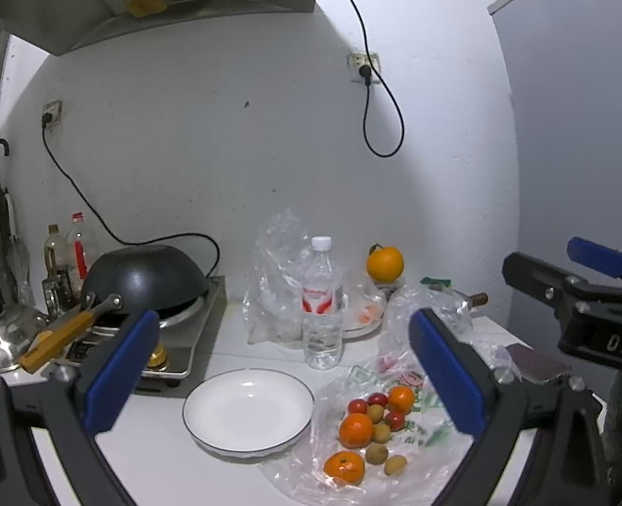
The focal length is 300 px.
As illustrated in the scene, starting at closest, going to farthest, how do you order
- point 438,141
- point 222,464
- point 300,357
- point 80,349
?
1. point 222,464
2. point 80,349
3. point 300,357
4. point 438,141

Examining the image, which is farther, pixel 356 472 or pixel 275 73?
pixel 275 73

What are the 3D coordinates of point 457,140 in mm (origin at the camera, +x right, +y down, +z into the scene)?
(452, -325, 788)

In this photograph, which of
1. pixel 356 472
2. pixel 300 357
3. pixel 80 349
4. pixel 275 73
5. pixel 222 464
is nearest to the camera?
pixel 356 472

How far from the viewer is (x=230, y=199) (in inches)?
29.95

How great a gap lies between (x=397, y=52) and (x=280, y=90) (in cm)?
37.4

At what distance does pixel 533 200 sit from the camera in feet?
1.93

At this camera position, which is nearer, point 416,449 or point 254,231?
point 416,449

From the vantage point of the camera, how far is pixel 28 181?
2.171 feet

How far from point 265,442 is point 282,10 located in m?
0.98

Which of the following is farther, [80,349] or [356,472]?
[80,349]

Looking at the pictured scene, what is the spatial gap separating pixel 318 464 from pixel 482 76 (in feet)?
3.57

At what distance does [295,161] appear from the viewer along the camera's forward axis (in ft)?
2.48

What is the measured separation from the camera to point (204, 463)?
0.923 feet

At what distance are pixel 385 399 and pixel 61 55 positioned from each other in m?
1.29

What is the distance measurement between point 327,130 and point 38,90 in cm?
101.7

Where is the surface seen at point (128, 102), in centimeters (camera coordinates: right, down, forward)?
(-51.8, -42.4, 66.6)

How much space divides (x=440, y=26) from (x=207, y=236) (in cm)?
98.1

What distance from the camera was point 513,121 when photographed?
2.601 feet

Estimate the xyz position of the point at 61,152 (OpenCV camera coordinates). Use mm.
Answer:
(-779, -299, 664)

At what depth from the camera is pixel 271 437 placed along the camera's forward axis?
0.33 metres

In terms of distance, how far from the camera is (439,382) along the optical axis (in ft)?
0.30

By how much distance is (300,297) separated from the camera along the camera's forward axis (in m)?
0.51
